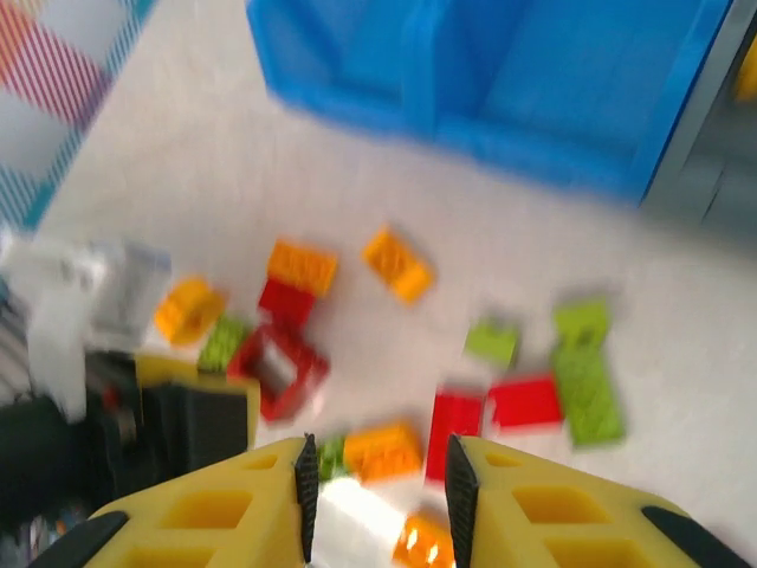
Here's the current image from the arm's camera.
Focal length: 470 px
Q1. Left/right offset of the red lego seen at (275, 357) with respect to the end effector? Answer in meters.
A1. 0.088 to the left

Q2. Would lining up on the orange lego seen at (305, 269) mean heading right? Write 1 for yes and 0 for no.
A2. 0

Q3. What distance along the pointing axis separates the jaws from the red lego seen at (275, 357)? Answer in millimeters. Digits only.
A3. 265

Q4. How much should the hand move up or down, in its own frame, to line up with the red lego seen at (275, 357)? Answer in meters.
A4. 0.162 down

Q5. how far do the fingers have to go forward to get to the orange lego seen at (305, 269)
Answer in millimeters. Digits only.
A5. 284

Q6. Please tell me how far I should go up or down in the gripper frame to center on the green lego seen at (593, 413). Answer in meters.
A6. 0.129 down

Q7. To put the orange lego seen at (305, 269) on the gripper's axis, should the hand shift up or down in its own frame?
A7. down

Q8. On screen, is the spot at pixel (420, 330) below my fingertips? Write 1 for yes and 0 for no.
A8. 0

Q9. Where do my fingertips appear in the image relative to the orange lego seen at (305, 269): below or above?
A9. below

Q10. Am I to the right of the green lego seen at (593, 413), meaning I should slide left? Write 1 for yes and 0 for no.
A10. 0

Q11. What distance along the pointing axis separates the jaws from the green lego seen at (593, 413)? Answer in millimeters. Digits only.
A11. 159

